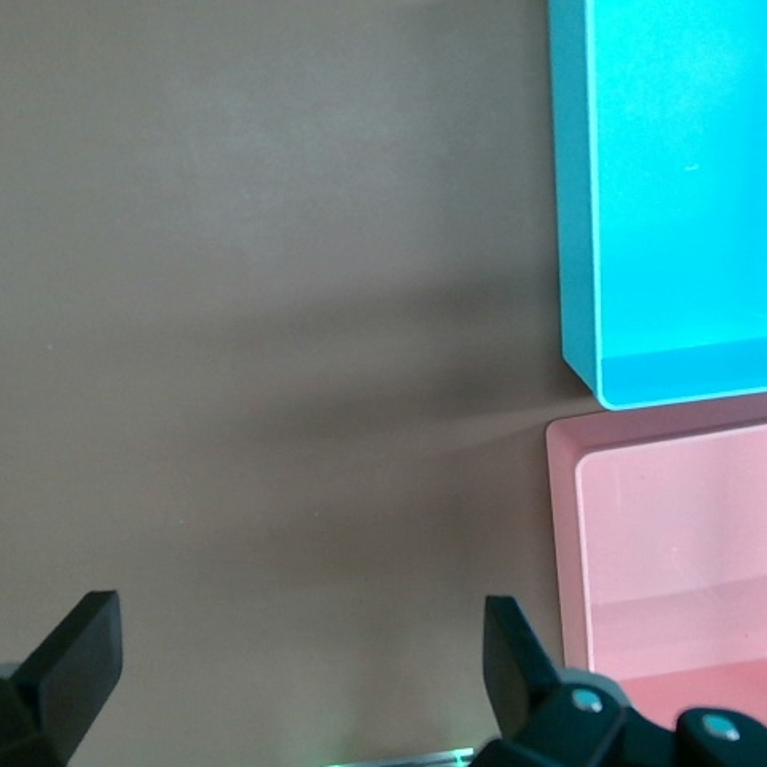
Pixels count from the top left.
where's the blue bin @ column 574, row 208 from the tool tip, lateral vertical and depth
Use centimetres.
18.1 centimeters right, 15.6 centimeters up, 31.2 centimeters forward
How far is the pink bin @ column 566, row 552 in front of your fingers, counting only the direction they point in centimetres?
36.5 centimeters
Lateral offset direction of the pink bin @ column 566, row 552 relative to the TCP: left or right?
right
